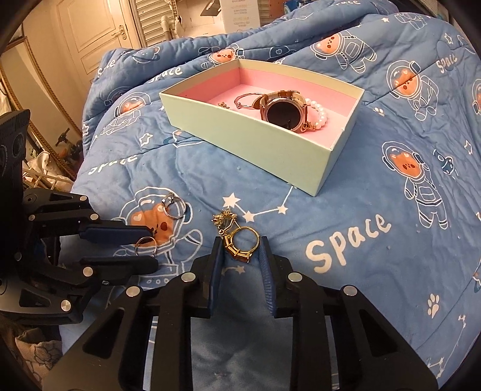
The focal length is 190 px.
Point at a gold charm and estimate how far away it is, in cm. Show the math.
Position in the image: (224, 220)
Edge pixels: (214, 214), (253, 253)
Size in pixels = √((253 − 214)² + (253 − 214)²) = 55 px
Real size ≈ 3.9 cm
Distance = focal length × real size / size in pixels = 190 × 3.9 / 55 = 13.5 cm
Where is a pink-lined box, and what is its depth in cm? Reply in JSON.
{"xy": [303, 159], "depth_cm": 11.8}
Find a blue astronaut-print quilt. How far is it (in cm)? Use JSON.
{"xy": [391, 224], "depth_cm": 11.0}
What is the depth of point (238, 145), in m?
0.16
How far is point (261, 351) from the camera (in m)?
0.08
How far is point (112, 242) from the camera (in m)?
0.12
